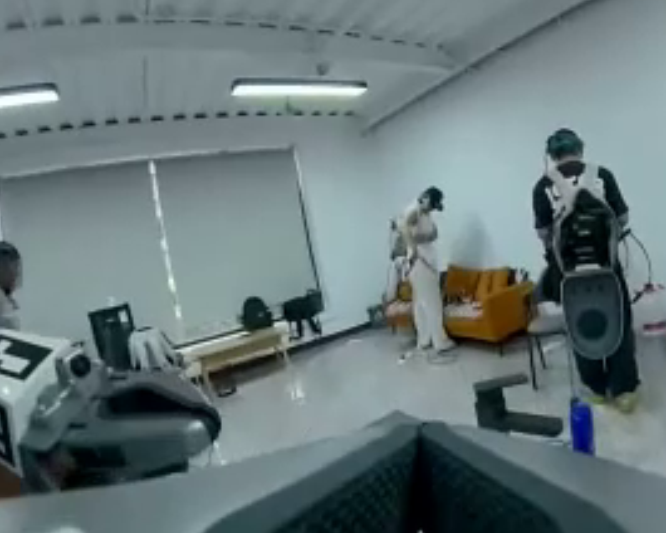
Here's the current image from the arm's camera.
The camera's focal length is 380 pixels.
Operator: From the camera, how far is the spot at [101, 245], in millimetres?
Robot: 4173 millimetres
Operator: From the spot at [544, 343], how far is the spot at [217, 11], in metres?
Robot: 3.785 metres
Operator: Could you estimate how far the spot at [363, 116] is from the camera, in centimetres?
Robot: 518.2 centimetres
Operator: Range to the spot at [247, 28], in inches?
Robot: 103.1 inches
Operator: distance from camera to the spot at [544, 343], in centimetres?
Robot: 307.5 centimetres
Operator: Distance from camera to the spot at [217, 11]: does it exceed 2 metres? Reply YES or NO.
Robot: YES
